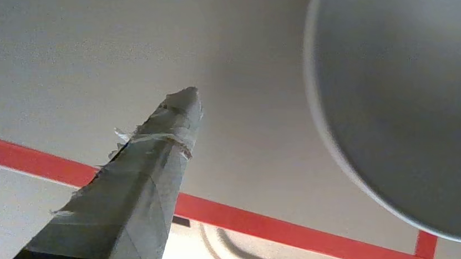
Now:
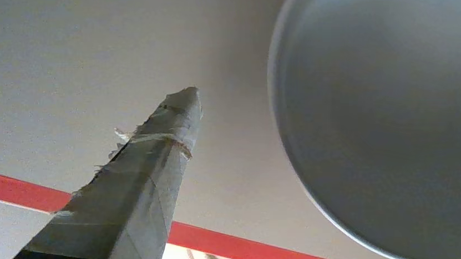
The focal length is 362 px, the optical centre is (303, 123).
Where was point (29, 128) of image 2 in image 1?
[42, 97]
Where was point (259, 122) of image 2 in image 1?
[279, 95]
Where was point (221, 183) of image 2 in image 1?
[239, 158]
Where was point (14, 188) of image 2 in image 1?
[28, 158]
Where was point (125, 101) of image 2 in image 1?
[140, 70]
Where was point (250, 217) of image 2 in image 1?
[269, 193]
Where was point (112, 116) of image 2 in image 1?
[127, 86]
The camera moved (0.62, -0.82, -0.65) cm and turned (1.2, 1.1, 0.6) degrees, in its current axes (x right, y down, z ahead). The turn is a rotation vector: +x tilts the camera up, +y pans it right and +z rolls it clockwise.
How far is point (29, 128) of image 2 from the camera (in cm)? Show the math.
Match in image 1: (42, 97)
Lens distortion: small
Without the rotation = (42, 97) rotated by (-1.2, -1.1, -0.6) degrees = (31, 107)
Parallax in y = 107 - 128 = -21 px
Pixels from centre = 107 - 123 = -16 px
Depth = (focal length * move down - pixels from centre * move ahead) / parallax = (362 * (-0.82) - (-16) * (-0.65)) / (-21) = (-296.84 - 10.4) / (-21) = -307.24 / (-21) = 14.6 cm
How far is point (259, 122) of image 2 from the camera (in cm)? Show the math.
Match in image 1: (279, 95)
Lens distortion: small
Without the rotation = (279, 95) rotated by (-1.2, -1.1, -0.6) degrees = (272, 103)
Parallax in y = 103 - 122 = -19 px
Pixels from centre = 103 - 123 = -20 px
Depth = (focal length * move down - pixels from centre * move ahead) / parallax = (362 * (-0.82) - (-20) * (-0.65)) / (-19) = (-296.84 - 13) / (-19) = -309.84 / (-19) = 16.3 cm
